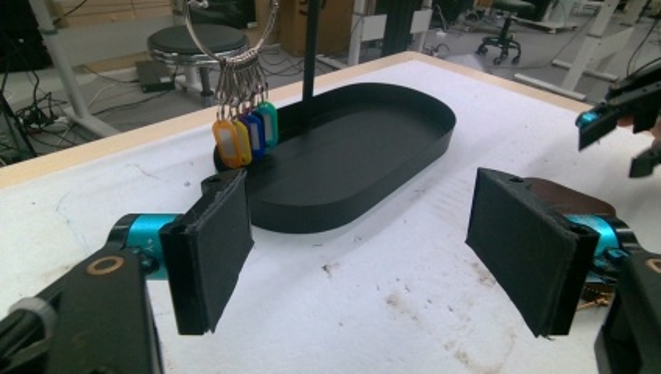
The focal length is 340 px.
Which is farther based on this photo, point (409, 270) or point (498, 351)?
point (409, 270)

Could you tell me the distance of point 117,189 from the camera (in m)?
0.298

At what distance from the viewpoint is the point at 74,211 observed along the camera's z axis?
0.897ft

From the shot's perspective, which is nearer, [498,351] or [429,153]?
[498,351]

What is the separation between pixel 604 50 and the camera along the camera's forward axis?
7.831 feet

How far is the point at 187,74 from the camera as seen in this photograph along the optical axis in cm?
186.9

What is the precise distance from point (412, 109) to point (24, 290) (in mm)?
422

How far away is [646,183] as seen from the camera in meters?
0.367

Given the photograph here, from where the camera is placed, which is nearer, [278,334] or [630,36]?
[278,334]

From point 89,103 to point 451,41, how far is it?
2936 millimetres

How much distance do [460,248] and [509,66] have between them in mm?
3051

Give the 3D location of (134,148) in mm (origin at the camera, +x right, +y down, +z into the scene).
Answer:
(-203, -40, 348)

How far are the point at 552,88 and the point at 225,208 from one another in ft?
9.496

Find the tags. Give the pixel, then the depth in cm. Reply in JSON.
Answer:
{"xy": [243, 136], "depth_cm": 29.9}

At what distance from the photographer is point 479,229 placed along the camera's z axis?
4.18 inches

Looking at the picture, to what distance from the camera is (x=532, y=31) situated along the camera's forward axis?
3.748 metres

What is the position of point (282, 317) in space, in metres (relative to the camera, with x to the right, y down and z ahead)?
(-0.030, 0.082, 0.213)

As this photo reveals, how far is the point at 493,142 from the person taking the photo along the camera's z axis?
16.29 inches
